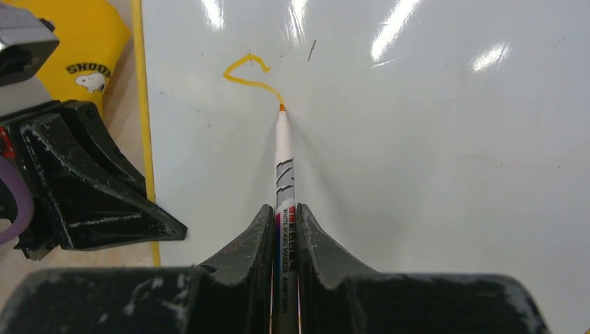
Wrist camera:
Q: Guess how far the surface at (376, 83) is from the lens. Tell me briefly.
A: Around 16.4 cm.
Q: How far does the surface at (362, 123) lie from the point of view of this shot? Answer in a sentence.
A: The camera is 17.5 cm from the surface at (362, 123).
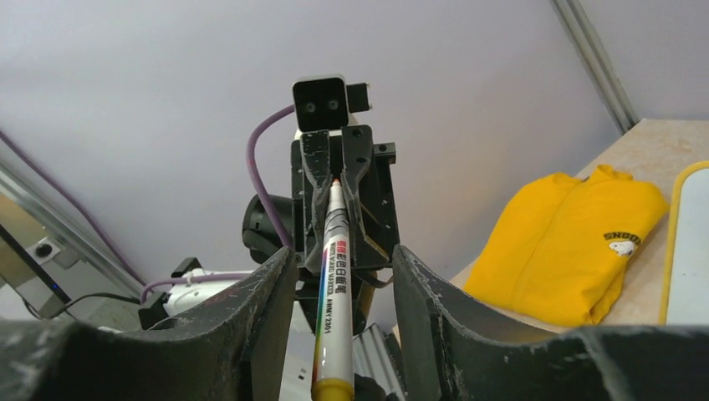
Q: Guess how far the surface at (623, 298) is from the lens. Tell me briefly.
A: Around 50.3 cm.
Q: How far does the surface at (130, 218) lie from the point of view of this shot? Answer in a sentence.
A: The camera is 69.4 cm from the surface at (130, 218).
